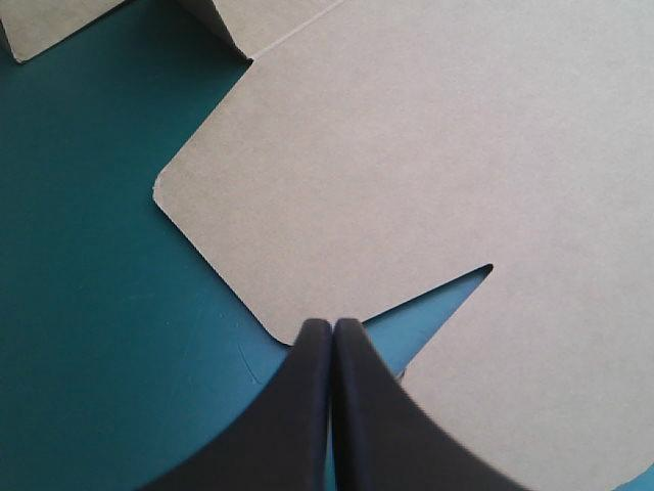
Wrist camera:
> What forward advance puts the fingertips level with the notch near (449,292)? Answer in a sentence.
In the gripper's forward direction, the gap from the tips to the notch near (449,292) measures 108 mm.
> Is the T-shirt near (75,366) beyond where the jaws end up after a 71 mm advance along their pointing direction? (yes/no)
I don't see any T-shirt in this image.
